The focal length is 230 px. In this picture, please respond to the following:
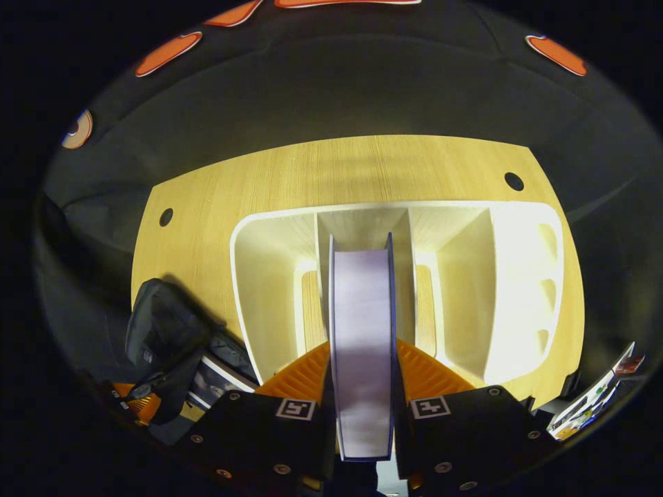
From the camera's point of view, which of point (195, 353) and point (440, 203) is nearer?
point (440, 203)

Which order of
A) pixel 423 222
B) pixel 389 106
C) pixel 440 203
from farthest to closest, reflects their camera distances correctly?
1. pixel 389 106
2. pixel 423 222
3. pixel 440 203

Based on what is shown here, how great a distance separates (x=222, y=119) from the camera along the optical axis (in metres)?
0.302

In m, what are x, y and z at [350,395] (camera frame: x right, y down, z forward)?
(0.008, 0.095, 0.101)

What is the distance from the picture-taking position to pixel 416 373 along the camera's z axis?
0.089 metres

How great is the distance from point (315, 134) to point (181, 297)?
450 mm

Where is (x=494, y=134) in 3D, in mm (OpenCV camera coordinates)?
(327, -281, 313)

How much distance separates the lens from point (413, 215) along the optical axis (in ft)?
0.610

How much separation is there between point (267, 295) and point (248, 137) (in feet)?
1.156

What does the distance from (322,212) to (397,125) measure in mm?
314

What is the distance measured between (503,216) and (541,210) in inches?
2.23

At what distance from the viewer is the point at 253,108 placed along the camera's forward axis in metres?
0.288

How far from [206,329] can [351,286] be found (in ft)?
1.111

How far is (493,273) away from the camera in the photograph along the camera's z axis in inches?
6.45

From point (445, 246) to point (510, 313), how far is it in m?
0.140

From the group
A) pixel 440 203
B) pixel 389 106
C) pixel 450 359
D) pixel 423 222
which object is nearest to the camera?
pixel 440 203

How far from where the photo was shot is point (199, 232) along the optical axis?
0.431m

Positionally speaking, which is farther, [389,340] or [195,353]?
[195,353]

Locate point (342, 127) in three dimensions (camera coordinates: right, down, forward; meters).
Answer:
(0.013, -0.263, 0.369)

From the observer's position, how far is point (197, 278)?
15.77 inches

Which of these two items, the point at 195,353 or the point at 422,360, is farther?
the point at 195,353

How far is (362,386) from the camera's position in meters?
0.102

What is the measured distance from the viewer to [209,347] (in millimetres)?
329
